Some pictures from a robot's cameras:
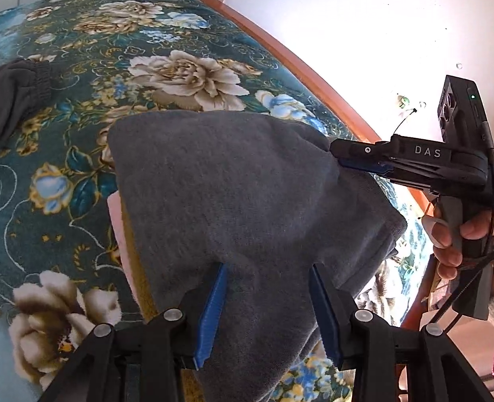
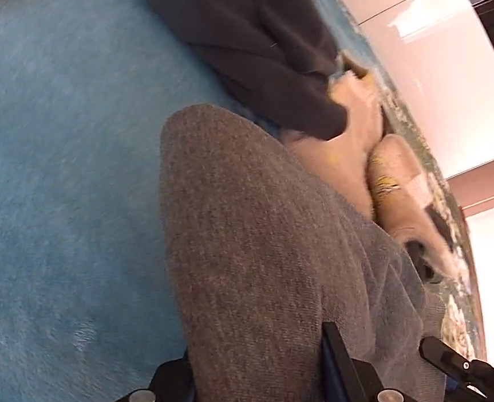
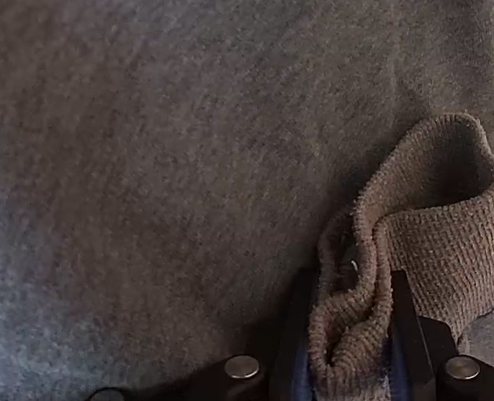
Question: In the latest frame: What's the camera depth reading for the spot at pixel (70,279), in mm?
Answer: 81 millimetres

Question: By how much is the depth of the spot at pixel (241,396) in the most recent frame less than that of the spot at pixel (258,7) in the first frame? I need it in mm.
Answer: 1754 millimetres

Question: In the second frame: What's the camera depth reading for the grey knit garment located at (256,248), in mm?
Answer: 110 millimetres

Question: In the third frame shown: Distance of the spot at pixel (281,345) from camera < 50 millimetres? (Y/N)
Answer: N

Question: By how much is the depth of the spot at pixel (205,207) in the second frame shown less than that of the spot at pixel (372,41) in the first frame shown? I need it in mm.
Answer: 1183 millimetres

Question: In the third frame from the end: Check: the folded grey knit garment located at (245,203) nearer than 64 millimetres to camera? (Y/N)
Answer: N

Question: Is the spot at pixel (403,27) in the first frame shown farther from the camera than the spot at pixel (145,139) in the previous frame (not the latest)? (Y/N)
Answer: Y

